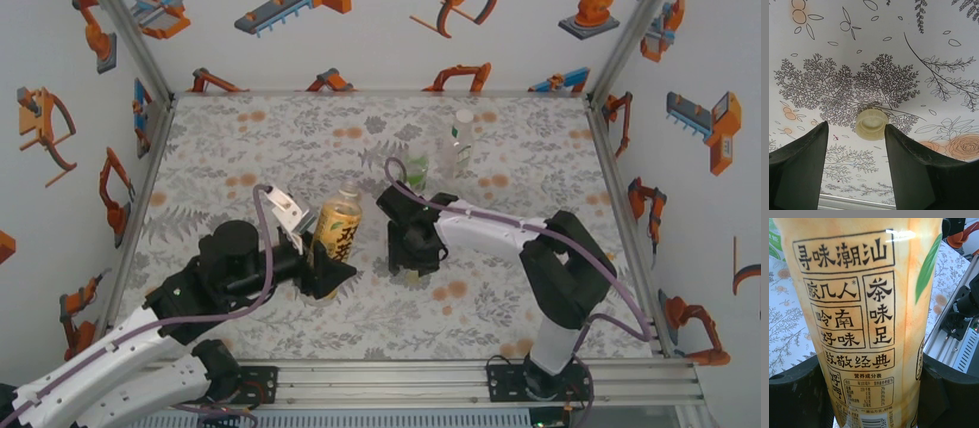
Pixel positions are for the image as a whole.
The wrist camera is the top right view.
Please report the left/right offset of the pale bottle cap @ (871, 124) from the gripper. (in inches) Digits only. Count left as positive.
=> -0.6
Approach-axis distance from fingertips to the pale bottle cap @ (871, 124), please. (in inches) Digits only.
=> 0.3
